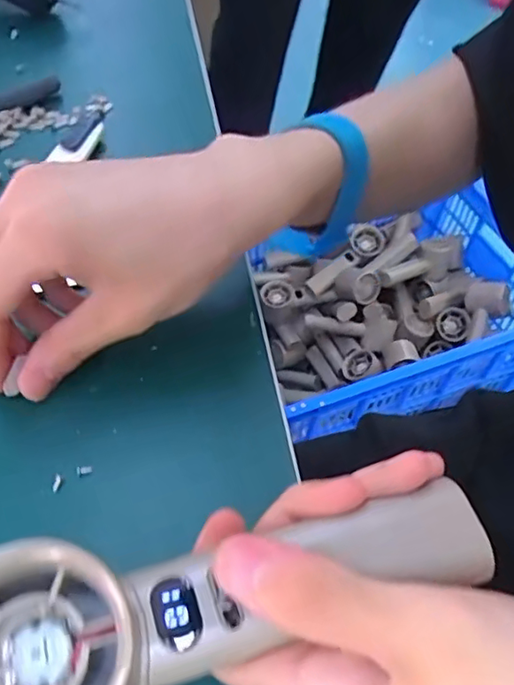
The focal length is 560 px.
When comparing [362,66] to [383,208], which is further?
[362,66]

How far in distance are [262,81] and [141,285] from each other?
878 mm

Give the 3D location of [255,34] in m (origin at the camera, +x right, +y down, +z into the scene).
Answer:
(-0.007, -0.443, 0.933)

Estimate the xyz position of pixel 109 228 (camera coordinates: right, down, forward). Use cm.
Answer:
(-5.5, -4.0, 21.5)

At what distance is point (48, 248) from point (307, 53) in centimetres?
99.7

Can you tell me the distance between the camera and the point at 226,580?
145 mm

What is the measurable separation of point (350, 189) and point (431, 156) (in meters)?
0.073

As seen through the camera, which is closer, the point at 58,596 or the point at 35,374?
the point at 58,596

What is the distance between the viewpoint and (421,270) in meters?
0.982

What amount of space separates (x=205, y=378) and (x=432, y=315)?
30.03 inches

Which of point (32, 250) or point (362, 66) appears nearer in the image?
point (32, 250)

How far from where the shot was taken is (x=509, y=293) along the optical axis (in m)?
0.960

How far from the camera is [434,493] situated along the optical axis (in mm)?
169

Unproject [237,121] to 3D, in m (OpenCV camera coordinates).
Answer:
(-0.037, -0.360, 1.035)

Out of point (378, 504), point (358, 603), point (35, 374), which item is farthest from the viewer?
point (35, 374)

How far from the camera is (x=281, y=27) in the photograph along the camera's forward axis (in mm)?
962

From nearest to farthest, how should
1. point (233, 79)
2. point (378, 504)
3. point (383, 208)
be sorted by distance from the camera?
1. point (378, 504)
2. point (383, 208)
3. point (233, 79)

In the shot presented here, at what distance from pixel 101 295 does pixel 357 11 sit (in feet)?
2.944

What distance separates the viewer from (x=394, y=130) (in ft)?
1.018

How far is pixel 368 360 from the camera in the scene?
3.072 ft

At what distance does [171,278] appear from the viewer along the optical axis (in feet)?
0.746

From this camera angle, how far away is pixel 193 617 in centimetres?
14.8

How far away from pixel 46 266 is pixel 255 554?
0.434 feet
